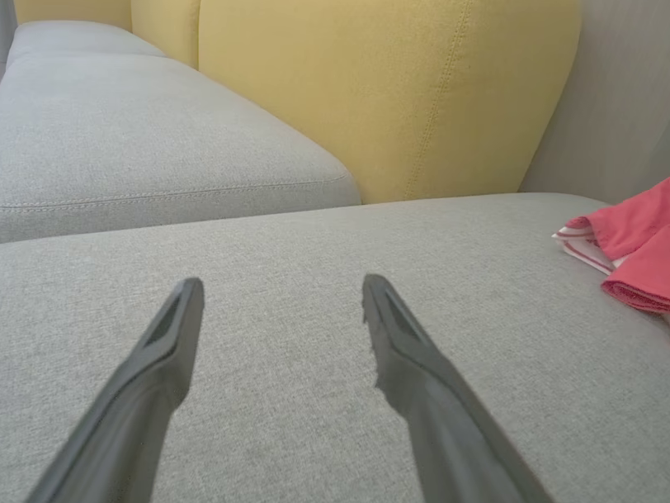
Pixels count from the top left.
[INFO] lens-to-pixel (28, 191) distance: 16 inches
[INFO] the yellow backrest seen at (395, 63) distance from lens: 25 inches
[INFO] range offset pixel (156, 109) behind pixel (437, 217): 9 inches
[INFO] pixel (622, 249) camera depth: 15 inches
